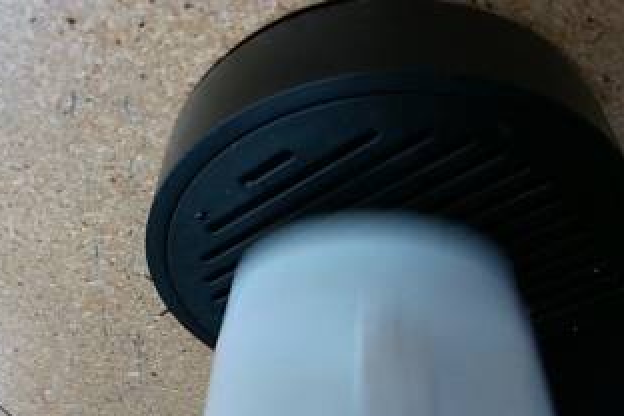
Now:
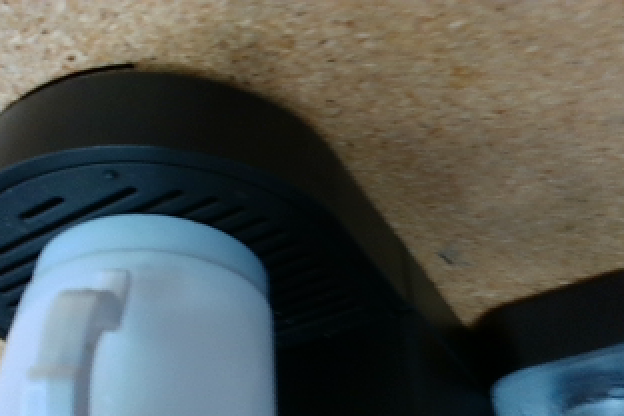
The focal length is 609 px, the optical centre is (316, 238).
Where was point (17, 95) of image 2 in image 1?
[225, 49]
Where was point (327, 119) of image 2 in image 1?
[583, 46]
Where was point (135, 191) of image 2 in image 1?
[375, 135]
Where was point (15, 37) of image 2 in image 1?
out of view
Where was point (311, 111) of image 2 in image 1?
[564, 36]
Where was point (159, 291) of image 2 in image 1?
moved
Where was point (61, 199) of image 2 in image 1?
[289, 153]
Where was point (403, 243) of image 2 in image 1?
out of view
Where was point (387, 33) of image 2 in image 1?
out of view
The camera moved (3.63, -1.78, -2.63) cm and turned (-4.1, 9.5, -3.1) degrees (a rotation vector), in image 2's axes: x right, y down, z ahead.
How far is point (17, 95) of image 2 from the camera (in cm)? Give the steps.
Match in image 1: (225, 49)
Lens distortion: small
With the camera's turn undone = (225, 49) rotated by (4.1, -9.5, 3.1) degrees = (127, -16)
Shift in y = -16 - 95 = -111 px
Pixels from centre = -16 - 238 = -254 px
Depth = (focal length × move down - pixels from centre × move ahead) / shift = (609 × (-1.78) - (-254) × (-2.63)) / (-111) = (-1084.02 - 668.02) / (-111) = -1752.04 / (-111) = 15.8 cm
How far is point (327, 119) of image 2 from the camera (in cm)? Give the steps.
Match in image 1: (583, 46)
Lens distortion: small
With the camera's turn undone = (583, 46) rotated by (4.1, -9.5, 3.1) degrees = (485, 21)
Shift in x = 485 - 327 = 158 px
Pixels from centre = 485 - 316 = 169 px
Depth = (focal length × move right - pixels from centre × move ahead) / shift = (609 × 3.63 - 169 × (-2.63)) / 158 = (2210.67 - (-444.47)) / 158 = 2655.14 / 158 = 16.8 cm
